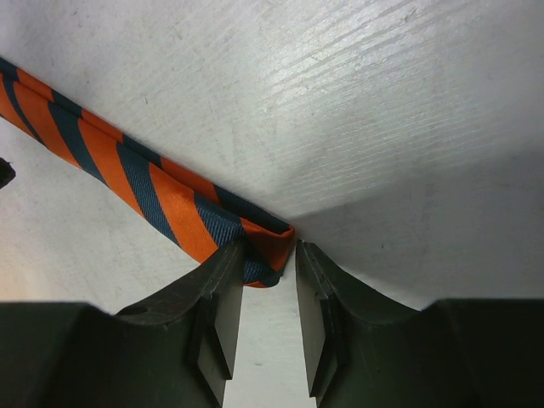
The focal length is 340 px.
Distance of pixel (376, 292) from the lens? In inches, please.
Roughly 3.4 in from the viewpoint.

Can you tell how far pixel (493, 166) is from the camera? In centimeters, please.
Around 10.5 cm.

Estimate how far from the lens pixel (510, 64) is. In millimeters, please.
I'd say 94 mm.

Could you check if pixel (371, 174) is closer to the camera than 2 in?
No.

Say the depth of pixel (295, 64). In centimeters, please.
It's about 12.3 cm away.

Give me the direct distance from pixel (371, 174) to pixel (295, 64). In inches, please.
Just about 2.0 in.

